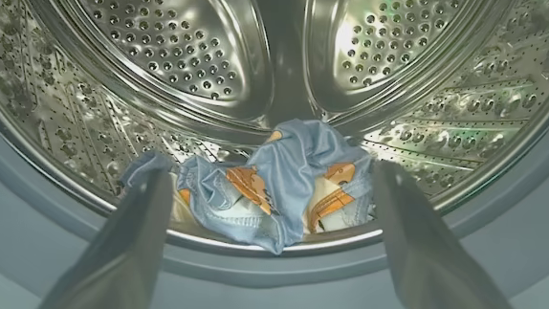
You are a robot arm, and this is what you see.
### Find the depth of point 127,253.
approx. 8.5 cm

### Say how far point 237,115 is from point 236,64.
approx. 6.2 cm

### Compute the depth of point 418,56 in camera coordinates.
approx. 52.0 cm

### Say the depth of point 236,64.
approx. 51.0 cm

